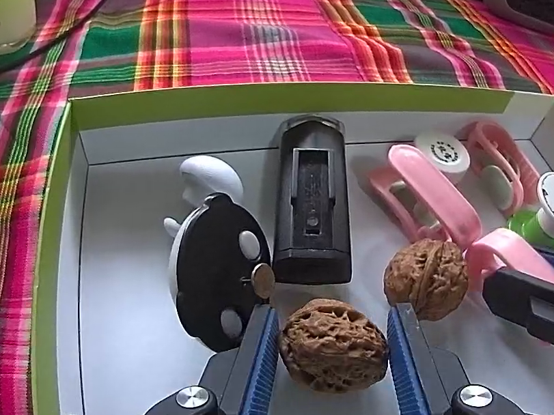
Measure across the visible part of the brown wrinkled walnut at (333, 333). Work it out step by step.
True span ≈ 2.6 cm
Edge pixels: (333, 299), (333, 392)
Span in pixels = 392 - 299 = 93 px
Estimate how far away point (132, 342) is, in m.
0.119
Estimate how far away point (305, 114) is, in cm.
16.9
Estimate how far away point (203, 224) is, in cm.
11.2
